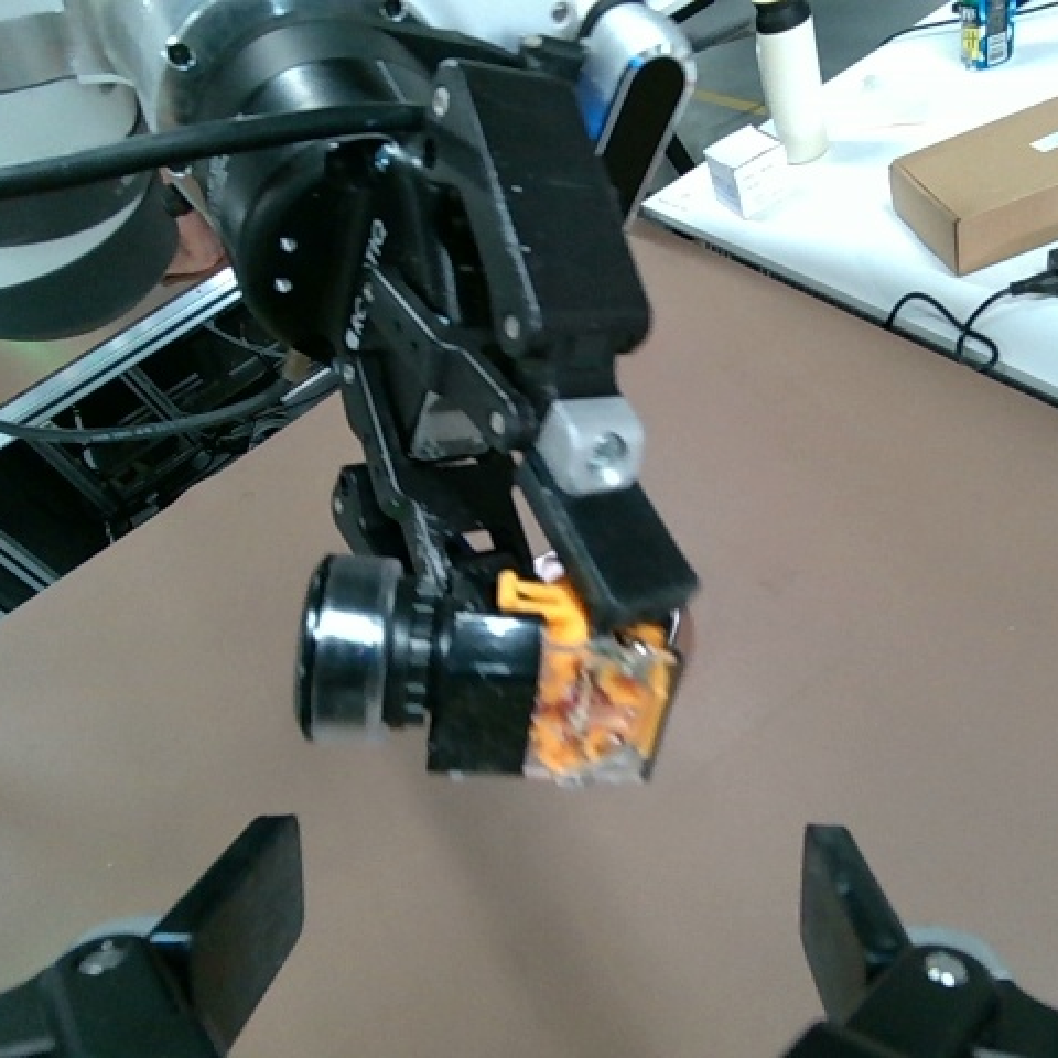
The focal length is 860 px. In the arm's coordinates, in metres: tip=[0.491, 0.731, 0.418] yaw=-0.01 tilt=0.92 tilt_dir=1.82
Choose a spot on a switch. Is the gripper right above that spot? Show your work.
Switch: pixel (494, 679)
Where the gripper would land: below the picture
Offset right in the picture ~ -0.014 m
Offset up in the picture ~ 0.037 m
Picture right, in the arm's axes = (cos(yaw), sin(yaw)) = (cos(-0.01), sin(-0.01)) = (1.000, -0.010)
Picture up, in the arm's axes = (-sin(yaw), cos(yaw)) = (0.010, 1.000)
Move = offset right * picture right + offset up * picture up = -0.014 * (1.000, -0.010) + 0.037 * (0.010, 1.000) = (-0.014, 0.037) m
New position = tip + move = (0.491, 0.731) + (-0.014, 0.037) = (0.477, 0.768) m
Distance to move = sqrt((-0.014)**2 + 0.037**2) = 0.040 m
Lined up (within 0.02 m)? 0.040 >= 0.02, so no
